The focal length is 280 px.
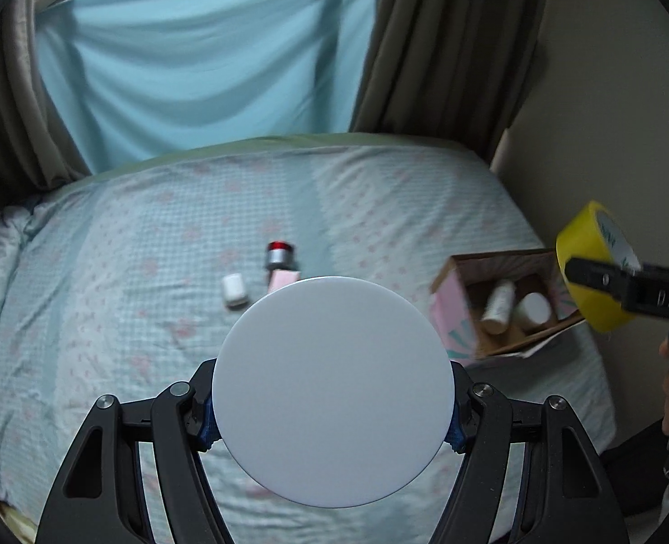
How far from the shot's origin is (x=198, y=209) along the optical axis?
0.558 m

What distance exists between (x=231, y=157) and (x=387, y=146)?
435 mm

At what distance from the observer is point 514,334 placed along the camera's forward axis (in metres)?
0.454

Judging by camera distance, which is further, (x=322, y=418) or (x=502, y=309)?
(x=502, y=309)

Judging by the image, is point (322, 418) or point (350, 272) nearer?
point (322, 418)

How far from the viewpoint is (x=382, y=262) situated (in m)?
0.527

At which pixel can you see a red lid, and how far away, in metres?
(280, 246), 0.474 metres

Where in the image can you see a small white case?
(234, 290)

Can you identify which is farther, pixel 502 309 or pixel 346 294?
pixel 502 309

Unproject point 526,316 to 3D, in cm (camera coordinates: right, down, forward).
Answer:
(36.8, 8.8, 43.7)

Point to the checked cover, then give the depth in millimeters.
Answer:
(106, 303), 409 millimeters

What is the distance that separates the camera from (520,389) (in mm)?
392

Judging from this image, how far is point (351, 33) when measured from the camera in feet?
2.214

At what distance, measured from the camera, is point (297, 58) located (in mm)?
722

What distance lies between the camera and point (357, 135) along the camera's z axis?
0.772 meters

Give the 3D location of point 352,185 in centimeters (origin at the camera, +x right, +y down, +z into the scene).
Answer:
(4.4, -20.5, 63.9)

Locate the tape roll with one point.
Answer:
[585, 239]

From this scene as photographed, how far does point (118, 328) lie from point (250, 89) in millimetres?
828

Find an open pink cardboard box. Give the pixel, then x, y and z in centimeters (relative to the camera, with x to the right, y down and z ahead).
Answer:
[449, 312], at (18.7, 6.6, 42.3)

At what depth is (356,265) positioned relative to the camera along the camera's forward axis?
0.520 metres

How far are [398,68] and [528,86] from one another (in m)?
0.466

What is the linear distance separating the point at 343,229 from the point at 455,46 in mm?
699
